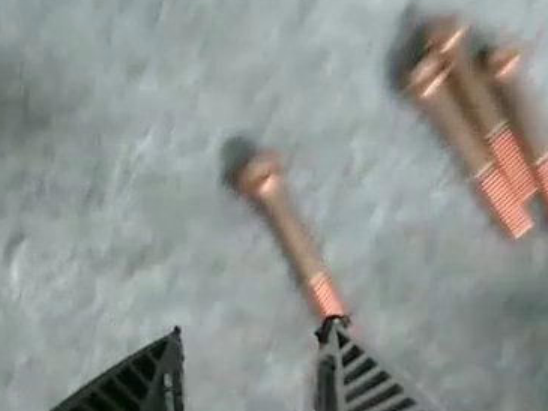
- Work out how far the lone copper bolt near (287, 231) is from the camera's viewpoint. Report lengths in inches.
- 9.3 in
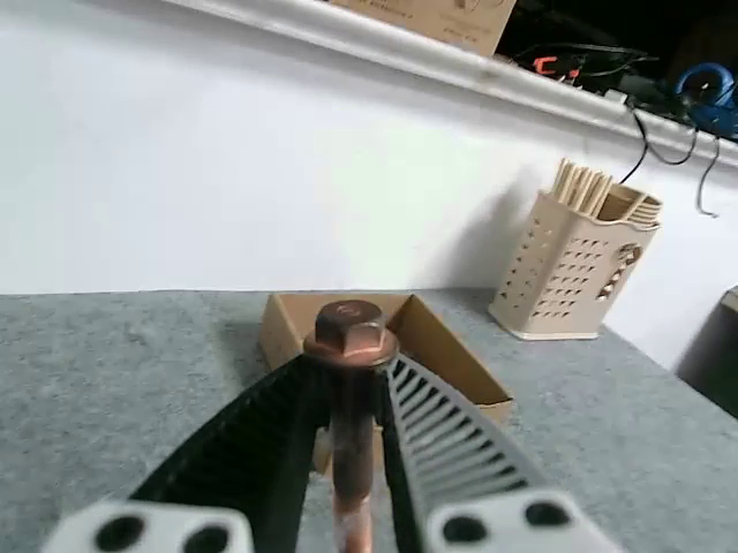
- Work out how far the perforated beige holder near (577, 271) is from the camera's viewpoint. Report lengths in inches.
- 24.5 in
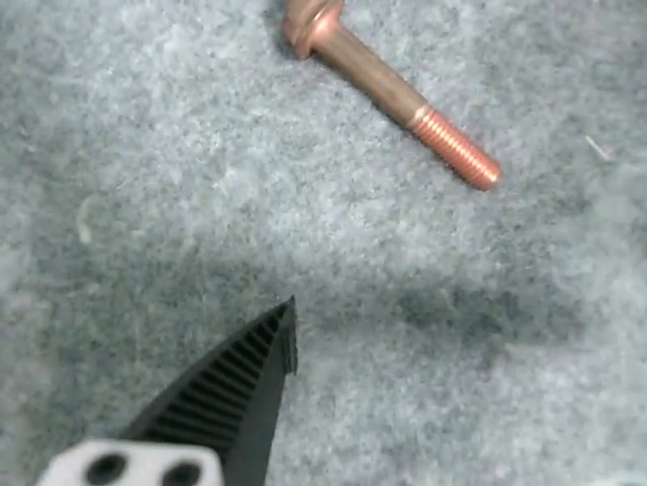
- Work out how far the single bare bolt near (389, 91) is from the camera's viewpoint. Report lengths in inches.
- 5.3 in
